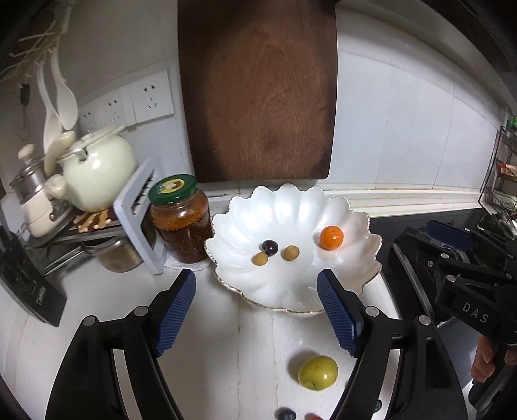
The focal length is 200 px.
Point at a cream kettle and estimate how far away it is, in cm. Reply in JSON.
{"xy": [97, 173], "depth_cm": 23.3}
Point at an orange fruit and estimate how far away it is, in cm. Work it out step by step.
Position in the image: (330, 237)
Edges: (331, 225), (331, 250)
Span in the image = 250 - 225 = 25 px
Physical span ≈ 4.5 cm
Distance from the camera = focal length × physical span / span in the image = 200 × 4.5 / 25 = 36.0 cm
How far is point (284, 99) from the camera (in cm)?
28.9
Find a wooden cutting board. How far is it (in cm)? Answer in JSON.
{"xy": [258, 87], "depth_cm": 27.5}
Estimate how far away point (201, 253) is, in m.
0.339
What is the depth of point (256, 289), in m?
0.288
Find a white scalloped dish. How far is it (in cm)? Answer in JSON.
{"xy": [291, 207], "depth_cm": 42.0}
